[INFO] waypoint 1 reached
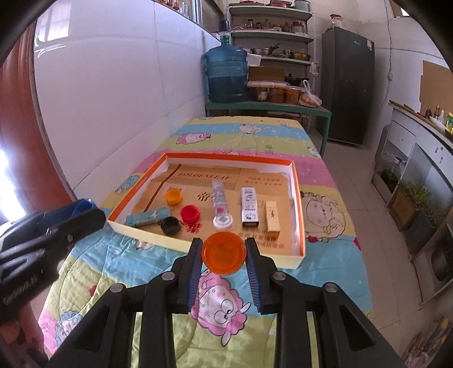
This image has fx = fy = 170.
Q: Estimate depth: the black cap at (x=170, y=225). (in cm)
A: ~25.9 cm.
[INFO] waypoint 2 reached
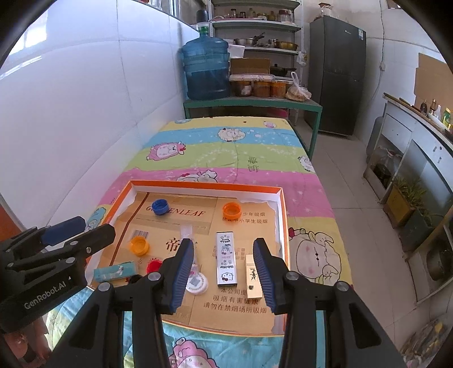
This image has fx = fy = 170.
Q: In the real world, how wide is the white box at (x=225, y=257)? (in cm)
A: ~2.5 cm.
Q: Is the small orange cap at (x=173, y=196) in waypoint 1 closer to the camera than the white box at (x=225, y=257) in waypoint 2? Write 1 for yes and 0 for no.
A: 0
